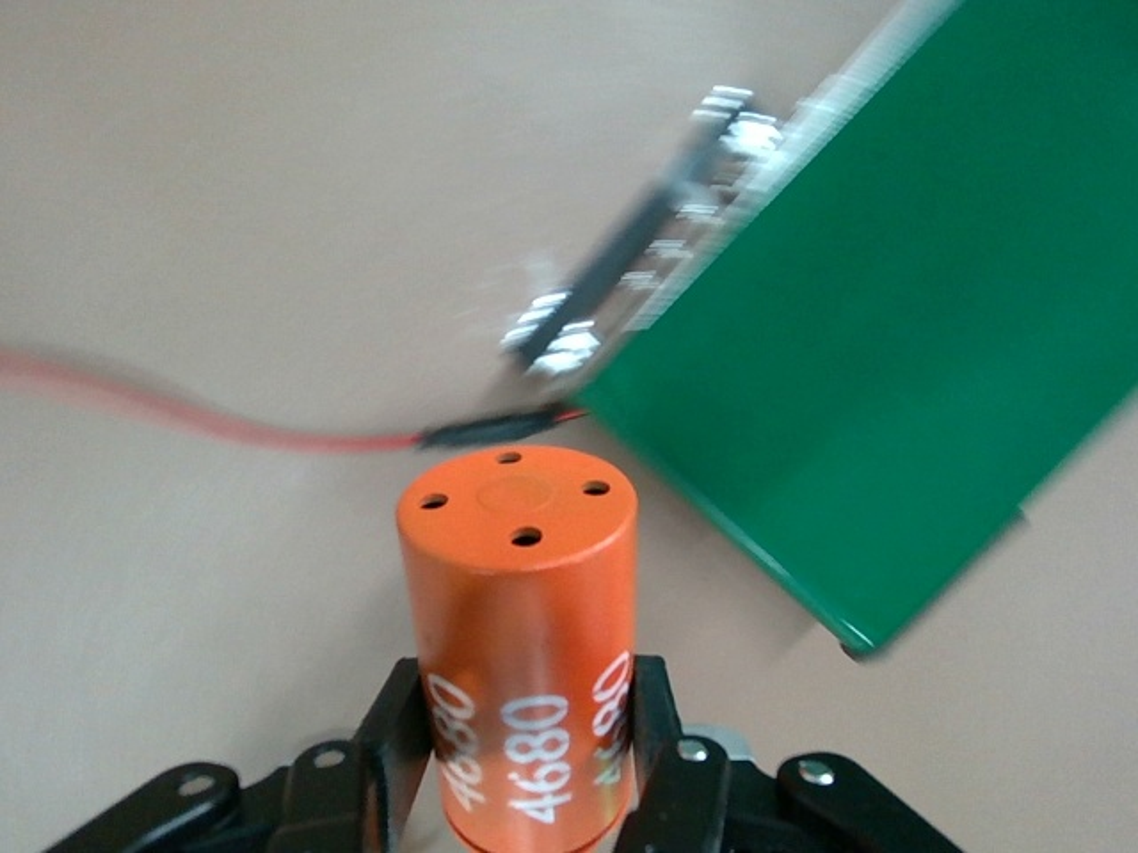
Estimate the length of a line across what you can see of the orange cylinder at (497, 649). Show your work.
Real size ~ 4.1 cm
Edge pixels: (418, 649), (632, 649)
Apparent size = 632 - 418 = 214 px
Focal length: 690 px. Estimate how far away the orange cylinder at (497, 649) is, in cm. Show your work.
Distance from the camera = focal length * real size / apparent size = 690 * 4.1 / 214 = 13.2 cm
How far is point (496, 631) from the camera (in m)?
0.117
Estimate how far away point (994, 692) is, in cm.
34.4
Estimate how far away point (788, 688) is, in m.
0.334
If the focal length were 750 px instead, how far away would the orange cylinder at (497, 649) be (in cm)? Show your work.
Distance from the camera = focal length * real size / apparent size = 750 * 4.1 / 214 = 14.4 cm
